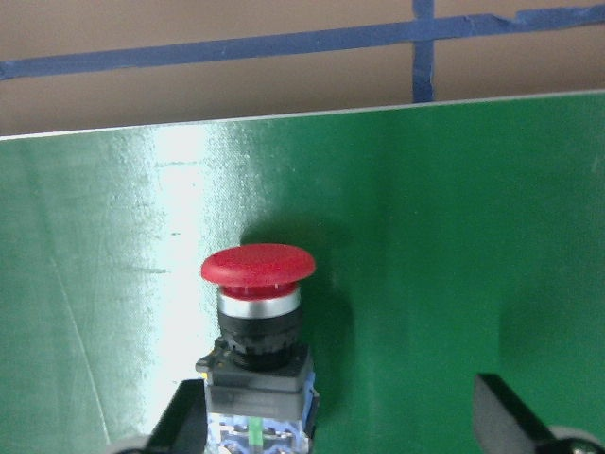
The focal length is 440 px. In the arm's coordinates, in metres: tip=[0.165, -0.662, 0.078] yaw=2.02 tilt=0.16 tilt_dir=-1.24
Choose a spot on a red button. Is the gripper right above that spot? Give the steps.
Red button: pixel (249, 265)
Where the gripper would land: (339, 373)
Offset right in the picture ≈ -0.026 m
Offset up in the picture ≈ 0.047 m
Picture right, in the arm's axes = (cos(yaw), sin(yaw)) = (cos(2.02), sin(2.02)) = (-0.434, 0.901)
Picture up, in the arm's axes = (-sin(yaw), cos(yaw)) = (-0.901, -0.434)
Move = offset right × picture right + offset up × picture up = -0.026 × (-0.434, 0.901) + 0.047 × (-0.901, -0.434) = (-0.031, -0.044) m
Goal = tip + move = (0.165, -0.662) + (-0.031, -0.044) = (0.134, -0.706) m
Distance to move = √((-0.031)² + (-0.044)²) = 0.054 m
Lined up (within 0.02 m)? 0.054 ≥ 0.02, so no
